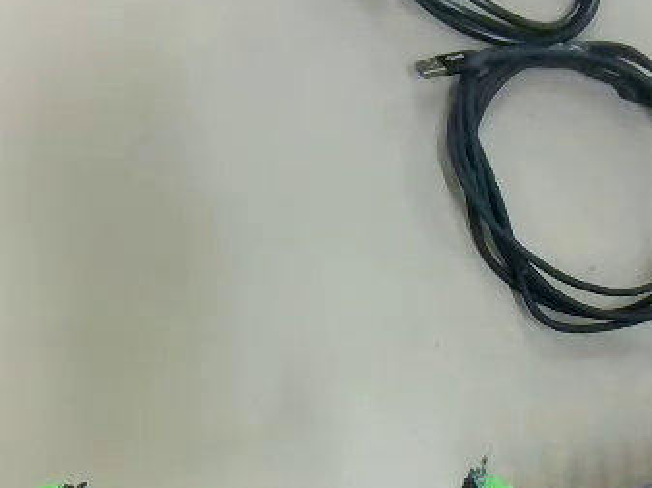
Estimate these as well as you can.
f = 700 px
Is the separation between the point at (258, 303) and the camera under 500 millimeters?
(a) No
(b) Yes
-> (b) Yes
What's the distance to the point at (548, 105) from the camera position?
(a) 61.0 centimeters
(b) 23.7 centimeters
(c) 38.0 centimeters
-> (c) 38.0 centimeters
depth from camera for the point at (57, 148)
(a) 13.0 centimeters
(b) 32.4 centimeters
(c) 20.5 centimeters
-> (b) 32.4 centimeters
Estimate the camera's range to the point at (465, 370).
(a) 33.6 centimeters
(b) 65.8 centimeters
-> (a) 33.6 centimeters
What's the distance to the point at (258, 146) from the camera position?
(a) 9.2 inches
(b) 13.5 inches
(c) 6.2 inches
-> (b) 13.5 inches
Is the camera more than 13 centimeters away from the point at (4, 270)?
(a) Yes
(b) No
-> (a) Yes
